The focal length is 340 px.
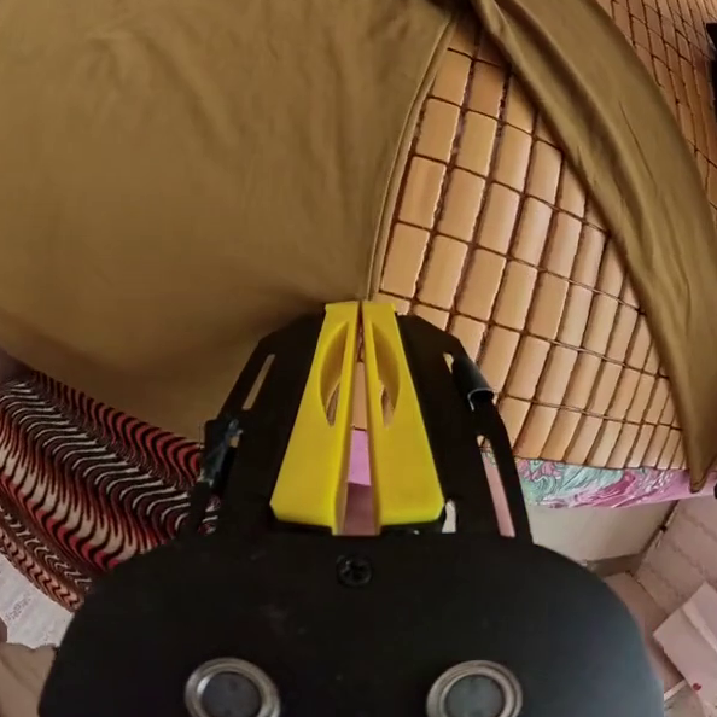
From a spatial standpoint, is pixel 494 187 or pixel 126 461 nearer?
pixel 494 187

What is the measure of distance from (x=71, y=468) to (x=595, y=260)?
0.479 meters

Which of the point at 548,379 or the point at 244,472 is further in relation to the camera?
the point at 548,379

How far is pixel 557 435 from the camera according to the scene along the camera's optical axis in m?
0.221

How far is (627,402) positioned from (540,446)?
87 millimetres

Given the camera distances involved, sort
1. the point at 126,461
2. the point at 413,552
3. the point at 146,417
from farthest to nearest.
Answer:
the point at 126,461
the point at 146,417
the point at 413,552

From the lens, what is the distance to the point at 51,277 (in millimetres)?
166

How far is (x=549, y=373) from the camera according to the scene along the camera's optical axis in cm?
20.7

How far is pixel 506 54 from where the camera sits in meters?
0.145

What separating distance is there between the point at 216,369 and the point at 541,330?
0.681 feet

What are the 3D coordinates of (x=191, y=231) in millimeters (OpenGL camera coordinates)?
(-98, 71, -172)

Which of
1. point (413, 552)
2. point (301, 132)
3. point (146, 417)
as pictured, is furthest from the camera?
point (146, 417)

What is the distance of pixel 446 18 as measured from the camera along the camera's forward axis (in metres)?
0.139

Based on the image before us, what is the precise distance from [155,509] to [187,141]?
0.311 meters

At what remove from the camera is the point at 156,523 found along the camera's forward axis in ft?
0.871

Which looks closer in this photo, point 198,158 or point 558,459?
point 198,158

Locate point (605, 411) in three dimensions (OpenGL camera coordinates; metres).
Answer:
(0.189, -0.047, -0.221)

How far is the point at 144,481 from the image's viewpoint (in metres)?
0.294

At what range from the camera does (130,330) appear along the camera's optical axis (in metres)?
0.187

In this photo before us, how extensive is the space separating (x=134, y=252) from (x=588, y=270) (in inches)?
11.56

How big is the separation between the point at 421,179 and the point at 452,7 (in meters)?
0.131

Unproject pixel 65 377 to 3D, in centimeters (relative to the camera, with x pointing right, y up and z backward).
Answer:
(-21.5, -2.3, -19.6)

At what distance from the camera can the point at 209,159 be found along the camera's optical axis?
6.36 inches
